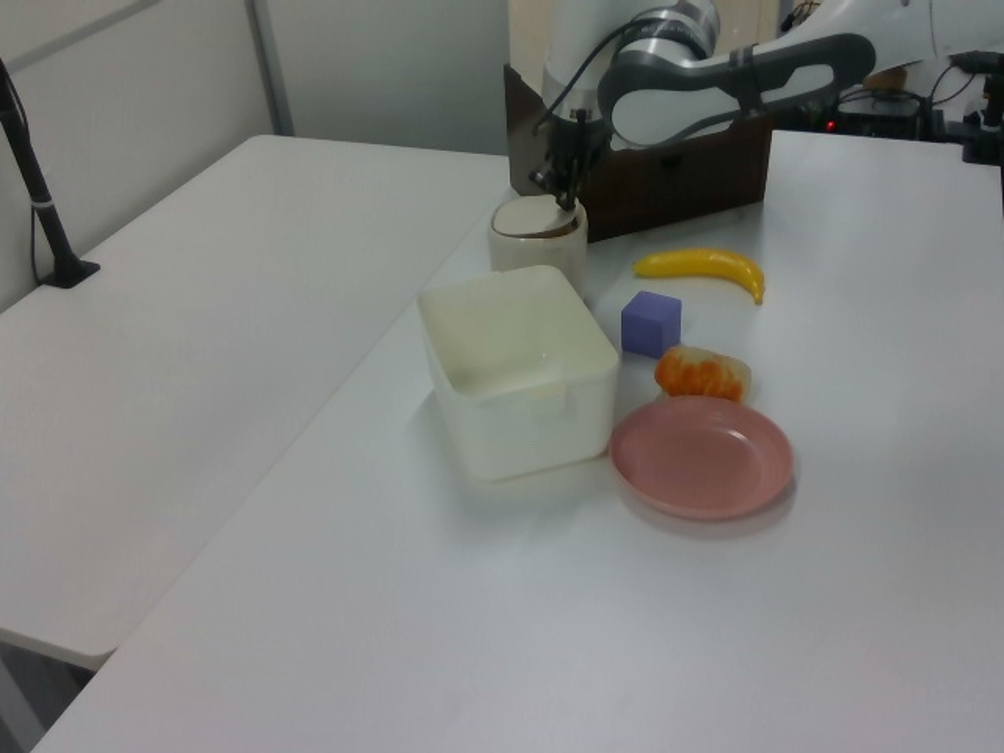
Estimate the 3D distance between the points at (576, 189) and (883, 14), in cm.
46.1
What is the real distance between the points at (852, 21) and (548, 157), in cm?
40.3
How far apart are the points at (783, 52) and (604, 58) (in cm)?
20.5
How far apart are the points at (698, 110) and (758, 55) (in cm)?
7.3
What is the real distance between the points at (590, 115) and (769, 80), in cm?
24.0
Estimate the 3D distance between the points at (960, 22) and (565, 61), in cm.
38.3
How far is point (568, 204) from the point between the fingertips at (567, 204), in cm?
1.7
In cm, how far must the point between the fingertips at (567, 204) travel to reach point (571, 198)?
2.6
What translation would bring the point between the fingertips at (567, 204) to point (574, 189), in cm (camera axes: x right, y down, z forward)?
0.8, -1.4, -3.3
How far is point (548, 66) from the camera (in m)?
1.053
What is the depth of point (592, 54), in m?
1.002
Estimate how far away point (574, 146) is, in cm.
112.5
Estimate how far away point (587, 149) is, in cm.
113.2
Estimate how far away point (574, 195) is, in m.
1.242
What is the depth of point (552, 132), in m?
1.125
